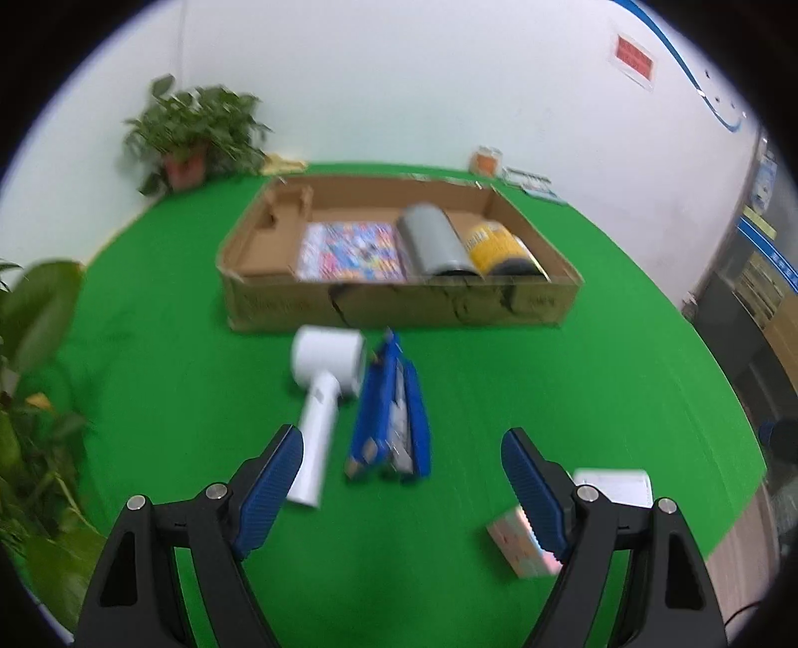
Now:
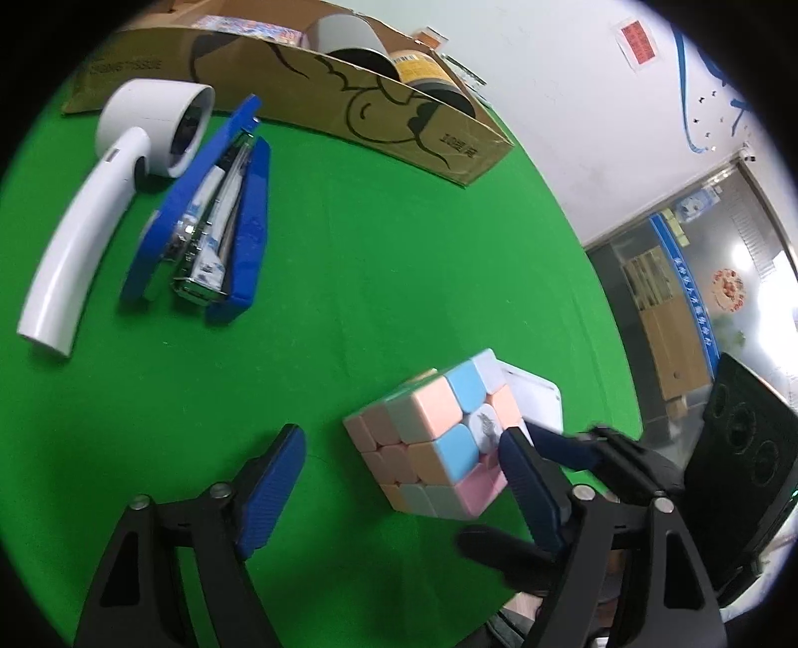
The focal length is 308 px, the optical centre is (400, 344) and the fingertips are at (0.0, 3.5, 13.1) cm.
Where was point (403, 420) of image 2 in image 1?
[514, 523]
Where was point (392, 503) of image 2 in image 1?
[517, 573]
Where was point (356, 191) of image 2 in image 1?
[477, 373]
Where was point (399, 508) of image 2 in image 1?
[520, 575]
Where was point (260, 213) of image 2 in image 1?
[423, 421]
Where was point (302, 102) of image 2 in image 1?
[421, 313]
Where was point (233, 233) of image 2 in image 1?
[411, 437]
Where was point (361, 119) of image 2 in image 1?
[465, 309]
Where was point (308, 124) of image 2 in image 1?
[429, 323]
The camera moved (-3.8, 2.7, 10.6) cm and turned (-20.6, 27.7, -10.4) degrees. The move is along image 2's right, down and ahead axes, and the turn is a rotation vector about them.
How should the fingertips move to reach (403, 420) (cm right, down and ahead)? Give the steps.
Same point in image 1: (514, 523)
Lens distortion: too large to triangulate
Depth ≈ 11.2 cm
Right of the camera = (x − centre x) × depth / focal length = (403 − 400) × 11.2 / 308 = 0.1 cm
Down from the camera = (y − centre y) × depth / focal length = (420 − 344) × 11.2 / 308 = 2.8 cm
From the fingertips = (right, down, depth) − fingertips = (0.1, 2.8, 11.2) − (0.0, 3.5, 13.1) = (0.1, -0.7, -1.9) cm
Between the fingers? maybe
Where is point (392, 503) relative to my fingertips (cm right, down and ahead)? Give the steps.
Same point in image 1: (517, 573)
Lens distortion: too large to triangulate
Depth ≈ 13.7 cm
Right of the camera ≈ -0.4 cm
Down from the camera ≈ 7.8 cm
From the fingertips = (right, down, depth) − fingertips = (-0.4, 7.8, 13.7) − (0.0, 3.5, 13.1) = (-0.4, 4.3, 0.6) cm
Between the fingers? no
